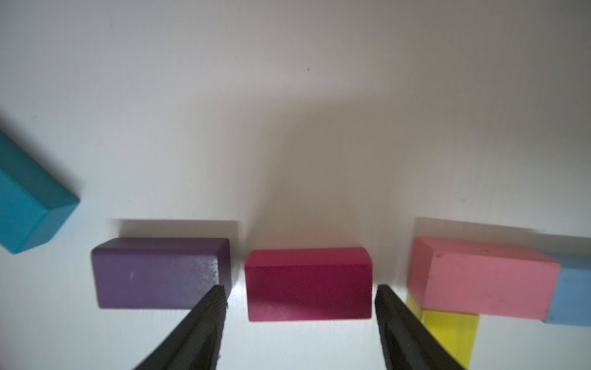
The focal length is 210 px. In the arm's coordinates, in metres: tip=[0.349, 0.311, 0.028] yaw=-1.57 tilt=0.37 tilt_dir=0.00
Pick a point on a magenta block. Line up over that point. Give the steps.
Magenta block: pixel (308, 272)
Going straight down, the gripper lands at: (297, 301)
Error right in the picture ~ 0.005 m
Error up in the picture ~ 0.013 m
Picture right, in the arm's axes = (cos(yaw), sin(yaw)) = (cos(-1.57), sin(-1.57)) = (0.001, -1.000)
Picture up, in the arm's axes = (-sin(yaw), cos(yaw)) = (1.000, 0.001)
Move = error right * picture right + error up * picture up = 0.005 * (0.001, -1.000) + 0.013 * (1.000, 0.001) = (0.013, -0.005) m
Goal = tip + move = (0.349, 0.311) + (0.013, -0.005) = (0.362, 0.306) m
Length of the move = sqrt(0.013**2 + (-0.005)**2) = 0.014 m
Already lined up (within 0.02 m)? 0.014 < 0.02, so yes
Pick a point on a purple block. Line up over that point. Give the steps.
Purple block: pixel (159, 275)
Going straight down, the gripper lands at: (297, 301)
Error right in the picture ~ -0.065 m
Error up in the picture ~ 0.009 m
Picture right, in the arm's axes = (cos(yaw), sin(yaw)) = (cos(-1.57), sin(-1.57)) = (0.001, -1.000)
Picture up, in the arm's axes = (-sin(yaw), cos(yaw)) = (1.000, 0.001)
Move = error right * picture right + error up * picture up = -0.065 * (0.001, -1.000) + 0.009 * (1.000, 0.001) = (0.009, 0.065) m
Goal = tip + move = (0.349, 0.311) + (0.009, 0.065) = (0.358, 0.376) m
Length of the move = sqrt(0.009**2 + 0.065**2) = 0.066 m
Already lined up (within 0.02 m)? 0.066 >= 0.02, so no
